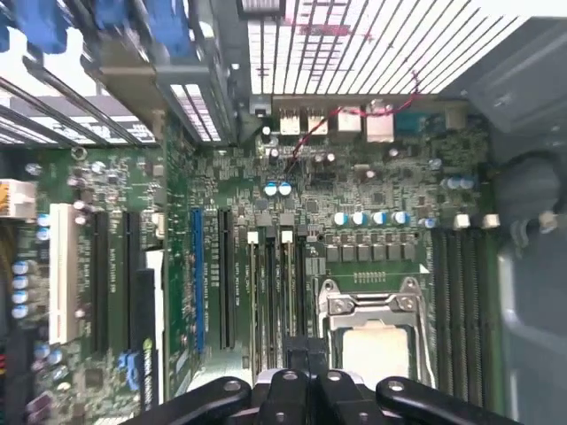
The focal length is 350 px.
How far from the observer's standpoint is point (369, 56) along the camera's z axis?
160 millimetres

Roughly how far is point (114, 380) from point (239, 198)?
0.14 m

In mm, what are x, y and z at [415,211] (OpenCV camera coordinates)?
(92, -4, 241)

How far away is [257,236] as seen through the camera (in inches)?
8.50

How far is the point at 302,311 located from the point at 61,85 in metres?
0.18

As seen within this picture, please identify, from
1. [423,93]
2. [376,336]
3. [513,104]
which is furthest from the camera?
[376,336]

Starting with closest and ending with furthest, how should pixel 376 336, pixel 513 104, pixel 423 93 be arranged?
pixel 513 104, pixel 423 93, pixel 376 336

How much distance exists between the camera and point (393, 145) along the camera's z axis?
243 millimetres

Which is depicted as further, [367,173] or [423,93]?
[367,173]

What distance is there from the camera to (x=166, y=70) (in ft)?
0.42

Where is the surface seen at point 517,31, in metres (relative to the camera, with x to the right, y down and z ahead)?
(0.097, -0.076, 0.142)

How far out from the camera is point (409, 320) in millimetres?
231

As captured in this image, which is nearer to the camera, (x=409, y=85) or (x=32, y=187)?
(x=409, y=85)

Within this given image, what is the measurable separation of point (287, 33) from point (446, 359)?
22.3 cm

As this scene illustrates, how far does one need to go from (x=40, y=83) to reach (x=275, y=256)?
153mm

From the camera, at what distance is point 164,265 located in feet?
0.54

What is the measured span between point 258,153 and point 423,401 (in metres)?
0.18

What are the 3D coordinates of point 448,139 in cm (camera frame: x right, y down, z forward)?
(11.8, -5.5, 24.6)

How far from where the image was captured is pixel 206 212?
0.23 m

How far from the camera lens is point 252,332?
0.755 ft

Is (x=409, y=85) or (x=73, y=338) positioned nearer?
(x=409, y=85)

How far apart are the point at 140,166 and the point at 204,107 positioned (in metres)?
0.09

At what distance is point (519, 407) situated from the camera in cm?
22.8
